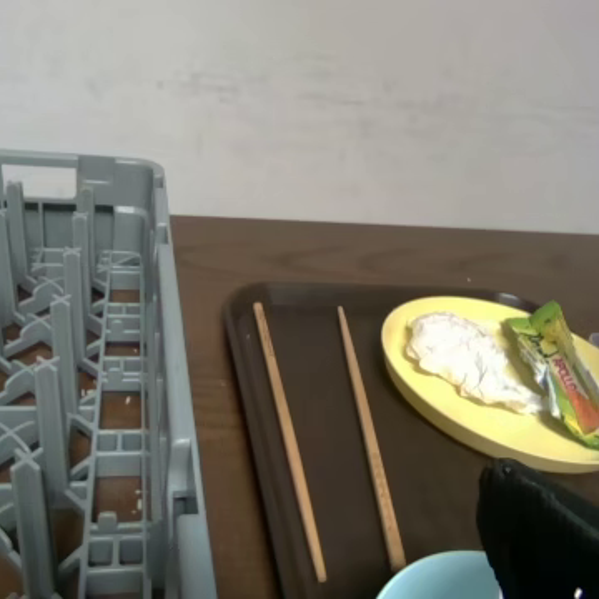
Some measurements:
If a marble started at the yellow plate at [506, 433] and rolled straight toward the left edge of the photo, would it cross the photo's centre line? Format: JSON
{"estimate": "yes"}
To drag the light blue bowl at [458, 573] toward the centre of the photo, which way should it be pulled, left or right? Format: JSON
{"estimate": "left"}
